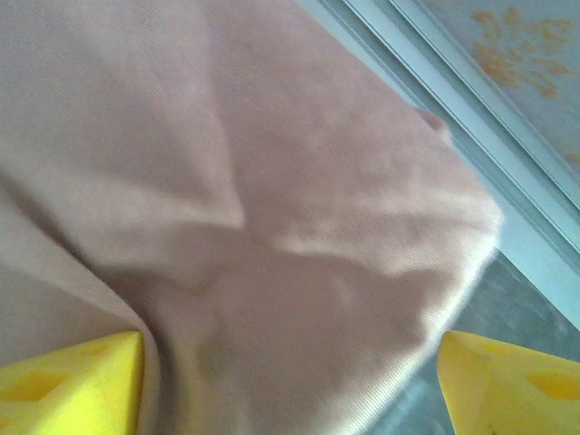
Give me the range from the camera to the spot at pixel (95,111). Tell me briefly.
About 3.6 inches.
What's the depth to the spot at pixel (174,302)? Tell me briefly.
It's roughly 3.8 inches from the lens.
how far away is the spot at pixel (208,382) from the spot at pixel (174,302)
Tell me briefly.
It's about 0.9 inches.
